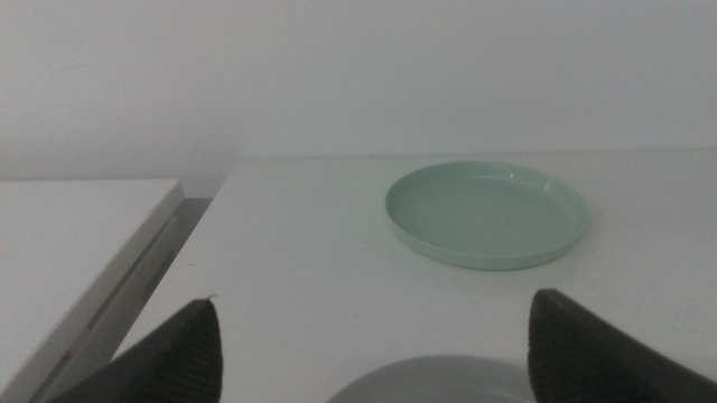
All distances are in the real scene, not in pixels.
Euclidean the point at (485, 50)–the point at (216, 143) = 13.5 inches.
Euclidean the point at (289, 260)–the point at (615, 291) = 10.2 inches.
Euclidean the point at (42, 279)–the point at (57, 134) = 11.4 inches.
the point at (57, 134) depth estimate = 25.6 inches.
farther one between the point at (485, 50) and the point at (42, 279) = The point at (485, 50).
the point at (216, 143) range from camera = 25.2 inches.
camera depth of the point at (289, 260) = 17.3 inches.
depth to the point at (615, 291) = 15.0 inches.
